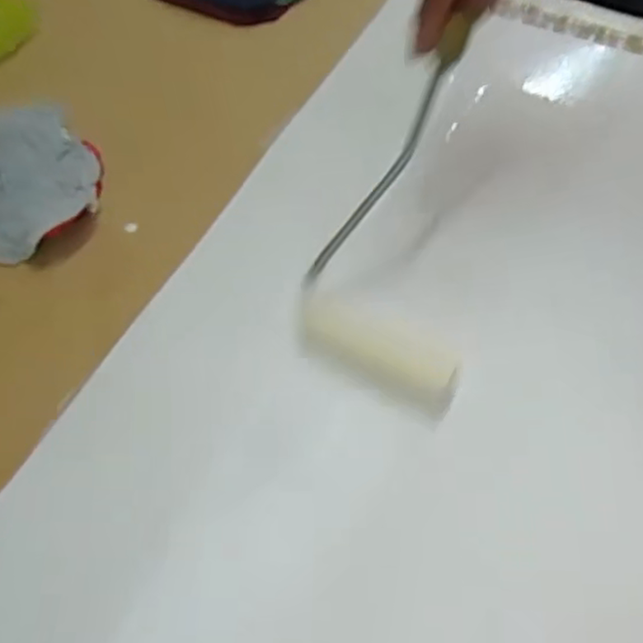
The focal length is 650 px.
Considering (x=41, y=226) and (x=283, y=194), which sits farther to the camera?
(x=283, y=194)

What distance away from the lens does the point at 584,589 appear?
44.4 cm

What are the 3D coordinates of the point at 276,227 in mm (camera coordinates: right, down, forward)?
(-33, -68, 479)

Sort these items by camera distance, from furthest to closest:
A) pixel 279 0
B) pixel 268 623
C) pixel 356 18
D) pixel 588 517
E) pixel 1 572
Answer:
pixel 356 18
pixel 279 0
pixel 588 517
pixel 268 623
pixel 1 572

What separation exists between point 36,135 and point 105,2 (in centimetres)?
24.6

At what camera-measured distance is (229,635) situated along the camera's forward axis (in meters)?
0.40

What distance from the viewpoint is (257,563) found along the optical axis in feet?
1.40

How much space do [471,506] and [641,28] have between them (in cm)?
45.1

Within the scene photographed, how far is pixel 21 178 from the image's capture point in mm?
453

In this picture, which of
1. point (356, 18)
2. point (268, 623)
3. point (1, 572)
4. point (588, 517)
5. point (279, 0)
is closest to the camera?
point (1, 572)

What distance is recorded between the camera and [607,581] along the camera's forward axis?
444mm

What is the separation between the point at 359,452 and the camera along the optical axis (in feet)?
1.56

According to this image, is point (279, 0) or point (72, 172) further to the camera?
point (279, 0)

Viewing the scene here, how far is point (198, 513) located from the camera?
16.56 inches

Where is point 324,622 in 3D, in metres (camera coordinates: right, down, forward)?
(0.002, 0.197, 0.420)

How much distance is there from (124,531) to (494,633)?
251mm

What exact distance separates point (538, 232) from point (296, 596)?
31.8 cm

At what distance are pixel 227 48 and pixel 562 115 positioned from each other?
35.9 cm

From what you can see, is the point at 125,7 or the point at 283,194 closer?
the point at 283,194

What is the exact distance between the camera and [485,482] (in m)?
0.48

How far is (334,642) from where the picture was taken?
1.356 ft

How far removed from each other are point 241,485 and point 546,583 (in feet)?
0.72

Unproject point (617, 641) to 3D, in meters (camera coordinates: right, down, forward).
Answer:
(0.190, 0.206, 0.420)
